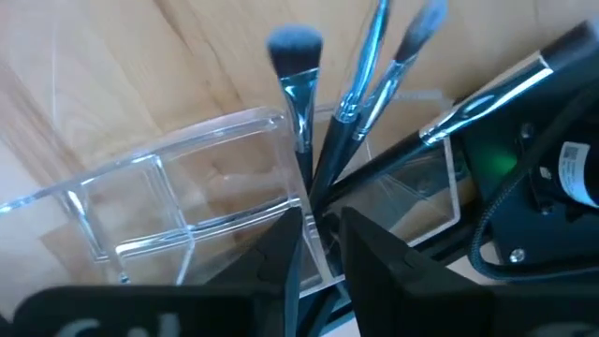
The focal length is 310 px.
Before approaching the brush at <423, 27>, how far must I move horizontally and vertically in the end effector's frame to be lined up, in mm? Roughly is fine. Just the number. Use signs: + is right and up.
[68, 72]

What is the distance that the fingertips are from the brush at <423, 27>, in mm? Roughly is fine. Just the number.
151

